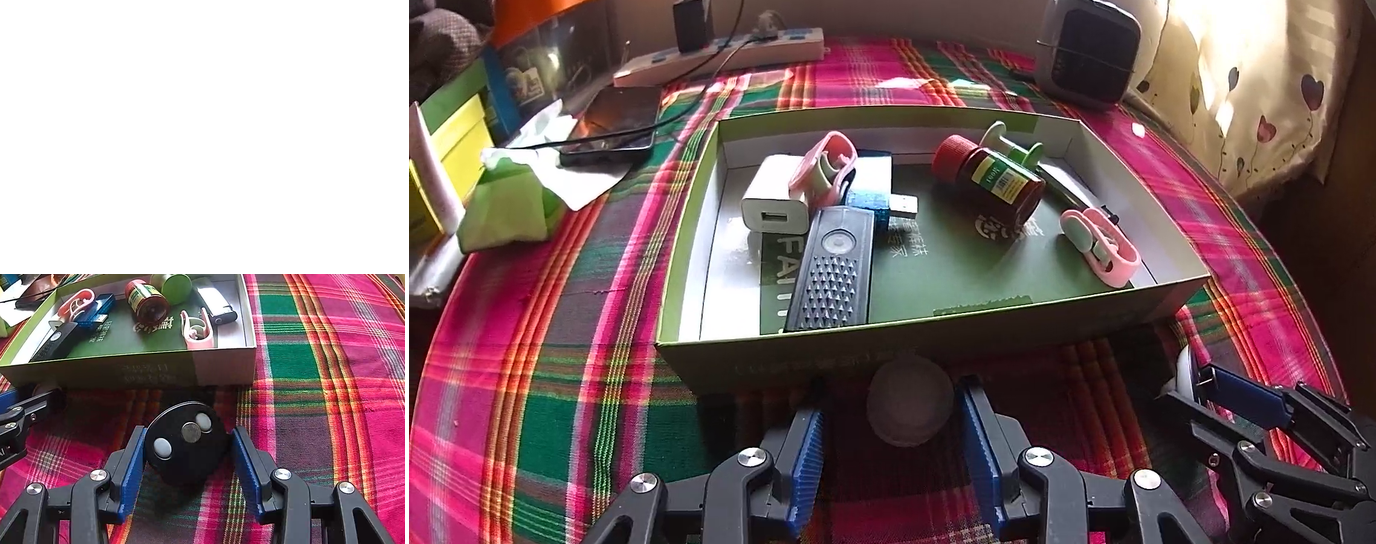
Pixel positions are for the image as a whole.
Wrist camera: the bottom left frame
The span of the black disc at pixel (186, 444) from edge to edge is 43 mm.
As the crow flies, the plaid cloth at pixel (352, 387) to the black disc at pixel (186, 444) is 125 mm.
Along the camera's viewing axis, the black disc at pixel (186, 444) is 110 mm out.
